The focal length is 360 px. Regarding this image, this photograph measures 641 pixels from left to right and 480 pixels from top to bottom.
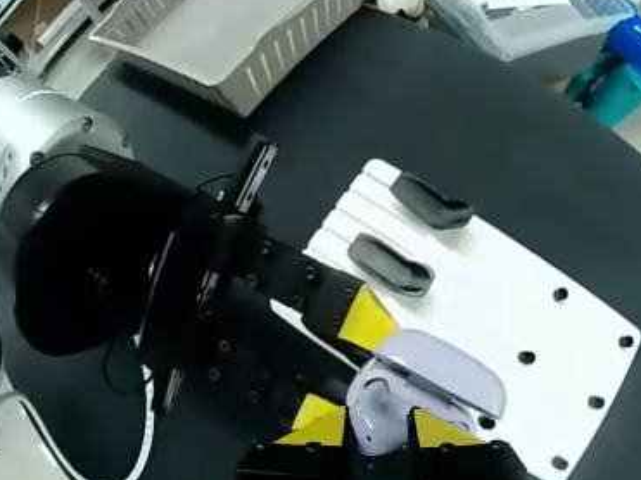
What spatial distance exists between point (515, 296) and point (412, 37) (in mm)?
311

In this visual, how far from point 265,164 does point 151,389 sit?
27.2 cm

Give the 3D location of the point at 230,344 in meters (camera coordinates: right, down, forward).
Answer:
(-0.038, 0.042, 0.143)

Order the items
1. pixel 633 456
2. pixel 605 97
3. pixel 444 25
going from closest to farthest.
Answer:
pixel 633 456 → pixel 444 25 → pixel 605 97

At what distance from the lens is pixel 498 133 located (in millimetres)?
313

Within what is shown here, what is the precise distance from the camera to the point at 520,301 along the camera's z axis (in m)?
0.257

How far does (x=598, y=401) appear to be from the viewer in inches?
8.37

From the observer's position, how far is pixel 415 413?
0.102m

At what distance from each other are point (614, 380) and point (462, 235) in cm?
19.0

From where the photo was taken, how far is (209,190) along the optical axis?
1.170ft

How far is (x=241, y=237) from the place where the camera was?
14.1cm

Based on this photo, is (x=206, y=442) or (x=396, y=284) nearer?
(x=396, y=284)

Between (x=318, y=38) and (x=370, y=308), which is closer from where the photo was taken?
(x=370, y=308)

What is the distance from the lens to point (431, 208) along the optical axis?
269mm

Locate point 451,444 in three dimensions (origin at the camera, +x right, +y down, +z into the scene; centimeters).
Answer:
(3.2, 5.2, 7.8)

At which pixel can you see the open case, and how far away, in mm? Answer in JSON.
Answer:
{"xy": [425, 373], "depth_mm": 101}

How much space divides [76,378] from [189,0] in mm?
576

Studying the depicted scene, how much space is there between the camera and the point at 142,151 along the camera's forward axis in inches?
15.64
